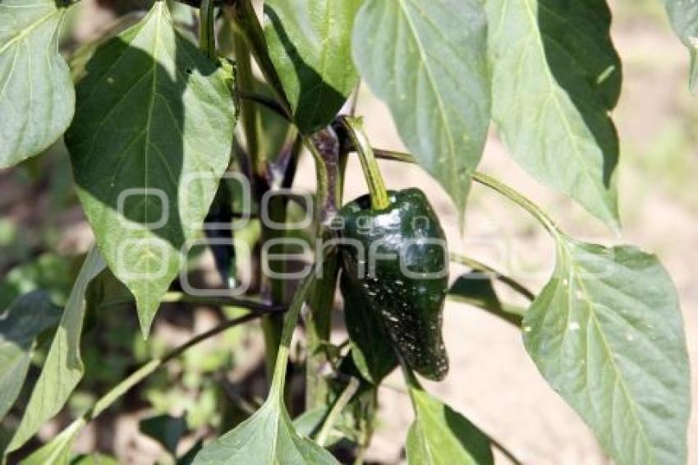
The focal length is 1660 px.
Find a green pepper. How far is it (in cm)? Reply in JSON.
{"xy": [401, 273], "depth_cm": 74.5}
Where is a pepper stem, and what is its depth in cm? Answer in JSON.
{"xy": [367, 162], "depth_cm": 74.0}
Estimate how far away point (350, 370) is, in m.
0.837
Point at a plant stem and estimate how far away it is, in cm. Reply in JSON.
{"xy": [259, 158], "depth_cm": 82.0}
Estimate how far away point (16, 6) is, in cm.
69.6
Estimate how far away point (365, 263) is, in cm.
75.1
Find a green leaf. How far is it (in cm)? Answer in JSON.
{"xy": [59, 358], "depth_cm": 75.8}
